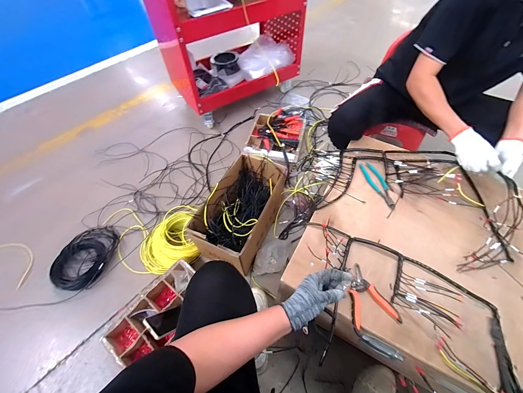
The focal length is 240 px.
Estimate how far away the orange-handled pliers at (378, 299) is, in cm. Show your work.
Edge pixels: (355, 264), (401, 322)
Physical span across the view ~ 18.8 cm
Span in pixels = sqrt((401 - 355)**2 + (322 - 264)**2) = 74 px
Depth = focal length * physical span / span in pixels = 240 * 18.8 / 74 = 61.0 cm
